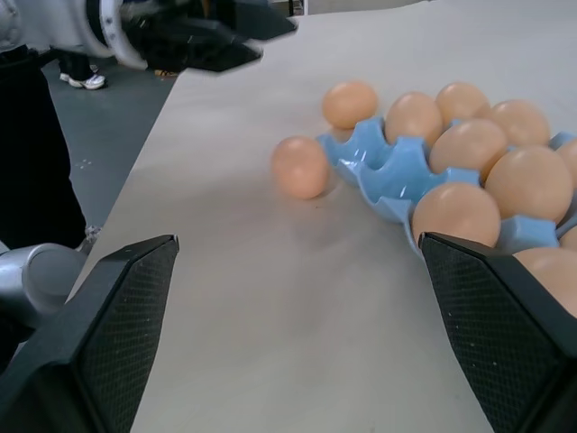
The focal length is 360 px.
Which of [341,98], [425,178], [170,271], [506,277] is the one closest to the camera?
[506,277]

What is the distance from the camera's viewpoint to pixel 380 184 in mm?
233

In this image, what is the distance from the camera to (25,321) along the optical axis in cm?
35.4

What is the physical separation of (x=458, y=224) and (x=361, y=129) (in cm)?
11.8

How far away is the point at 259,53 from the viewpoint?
9.28 inches

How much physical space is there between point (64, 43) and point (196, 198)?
0.150 meters

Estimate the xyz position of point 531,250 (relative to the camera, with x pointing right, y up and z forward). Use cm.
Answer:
(11.2, -1.5, 15.9)

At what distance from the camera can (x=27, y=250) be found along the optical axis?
37.4cm

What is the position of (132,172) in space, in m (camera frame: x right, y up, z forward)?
(-0.126, 0.037, 0.296)

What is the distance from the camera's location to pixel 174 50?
0.237 metres

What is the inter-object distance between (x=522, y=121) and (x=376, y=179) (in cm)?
10.6

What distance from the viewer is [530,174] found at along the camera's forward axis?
0.184 m

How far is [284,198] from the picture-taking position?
0.258m

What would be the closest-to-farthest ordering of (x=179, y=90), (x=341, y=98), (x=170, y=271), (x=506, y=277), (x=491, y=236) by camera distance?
1. (x=506, y=277)
2. (x=170, y=271)
3. (x=491, y=236)
4. (x=341, y=98)
5. (x=179, y=90)

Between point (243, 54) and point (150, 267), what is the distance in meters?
0.194

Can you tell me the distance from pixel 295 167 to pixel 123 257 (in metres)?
0.167

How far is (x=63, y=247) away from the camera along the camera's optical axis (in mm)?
400

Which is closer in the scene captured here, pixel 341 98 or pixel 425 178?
pixel 425 178

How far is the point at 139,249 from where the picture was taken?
8.3 centimetres

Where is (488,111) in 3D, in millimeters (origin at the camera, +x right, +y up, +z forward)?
(149, 77, 257)

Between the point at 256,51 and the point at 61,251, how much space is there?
0.318m

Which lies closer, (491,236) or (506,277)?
(506,277)

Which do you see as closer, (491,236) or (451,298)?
(451,298)
